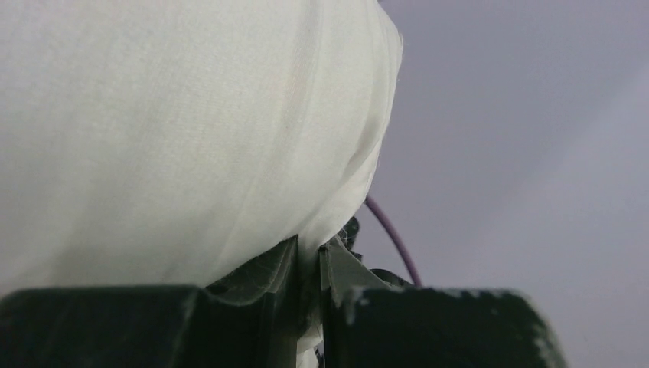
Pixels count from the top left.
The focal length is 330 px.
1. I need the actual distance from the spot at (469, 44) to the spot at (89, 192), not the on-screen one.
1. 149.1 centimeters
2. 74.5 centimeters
2.
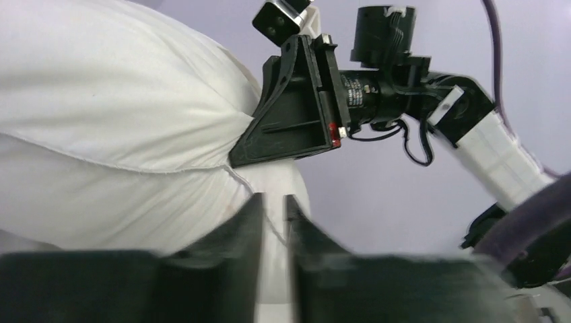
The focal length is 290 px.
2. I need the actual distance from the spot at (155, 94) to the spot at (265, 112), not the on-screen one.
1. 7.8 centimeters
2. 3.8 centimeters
1.
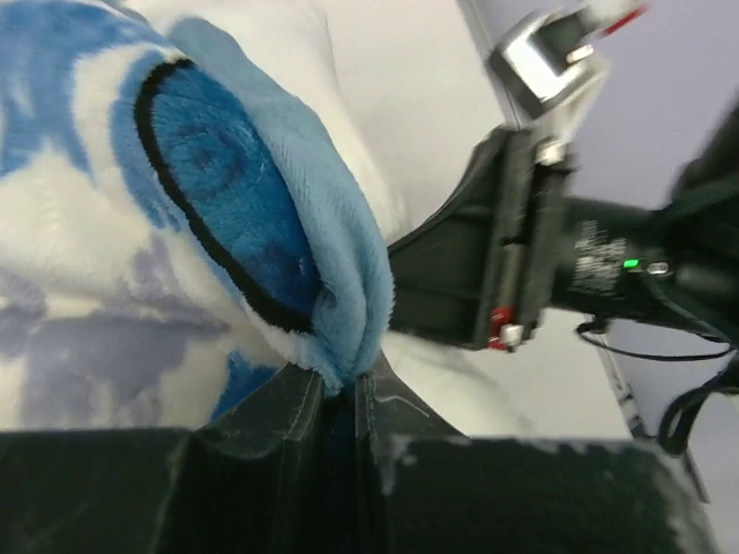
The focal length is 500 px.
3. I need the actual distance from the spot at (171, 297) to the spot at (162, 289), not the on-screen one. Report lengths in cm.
0.3 centimeters
